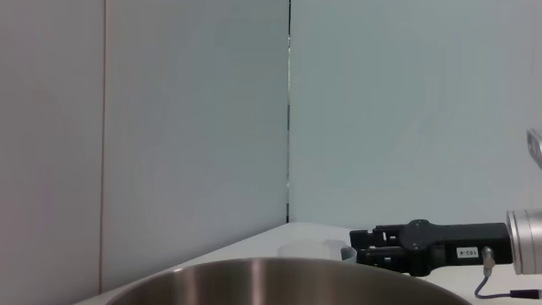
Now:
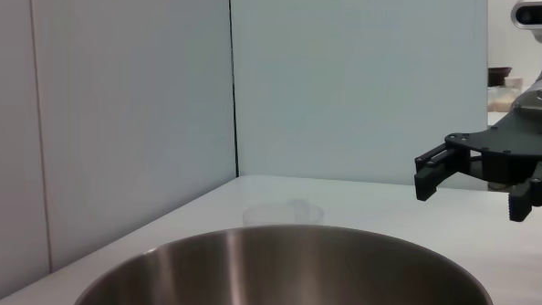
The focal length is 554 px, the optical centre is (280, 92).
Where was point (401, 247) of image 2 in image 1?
[413, 284]
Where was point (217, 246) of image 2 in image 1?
[242, 271]
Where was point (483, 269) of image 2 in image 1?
out of view
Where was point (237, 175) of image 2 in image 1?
[287, 221]
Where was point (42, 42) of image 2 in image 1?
[110, 80]
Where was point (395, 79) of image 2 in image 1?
[446, 133]
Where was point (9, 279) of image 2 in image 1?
[62, 296]
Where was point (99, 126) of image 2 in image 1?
[155, 160]
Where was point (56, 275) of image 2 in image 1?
[104, 296]
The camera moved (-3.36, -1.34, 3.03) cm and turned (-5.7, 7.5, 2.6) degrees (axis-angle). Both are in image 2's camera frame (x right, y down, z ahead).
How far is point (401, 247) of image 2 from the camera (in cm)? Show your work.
Same point in image 1: (413, 284)
Lens distortion: small
Without the rotation = (413, 284) rotated by (5.7, -7.5, -2.6) degrees = (342, 216)
Parallax in x = 342 - 401 = -59 px
Pixels from centre = 342 - 280 = 62 px
Depth = (focal length * move right - pixels from centre * move ahead) / parallax = (554 * (-3.36) - 62 * 3.03) / (-59) = (-1861.44 - 187.86) / (-59) = -2049.3 / (-59) = 34.7 cm
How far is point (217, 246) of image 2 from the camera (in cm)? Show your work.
Same point in image 1: (242, 271)
Lens distortion: small
Without the rotation = (242, 271) rotated by (5.7, -7.5, -2.6) degrees = (177, 217)
Parallax in x = 177 - 217 = -40 px
Pixels from centre = 177 - 280 = -103 px
Depth = (focal length * move right - pixels from centre * move ahead) / parallax = (554 * (-3.36) - (-103) * 3.03) / (-40) = (-1861.44 - (-312.09)) / (-40) = -1549.35 / (-40) = 38.7 cm
